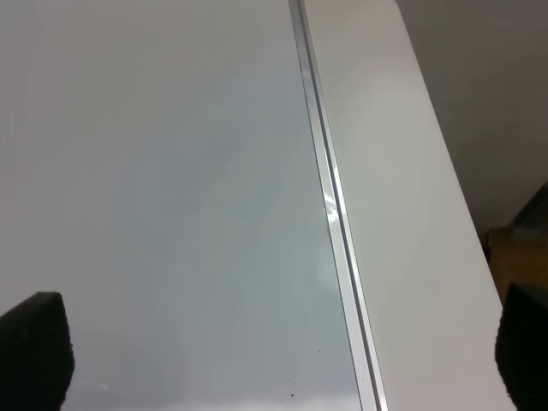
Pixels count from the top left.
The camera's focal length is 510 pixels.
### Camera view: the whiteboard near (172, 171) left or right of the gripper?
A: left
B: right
A

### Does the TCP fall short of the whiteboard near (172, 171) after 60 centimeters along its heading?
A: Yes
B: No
B

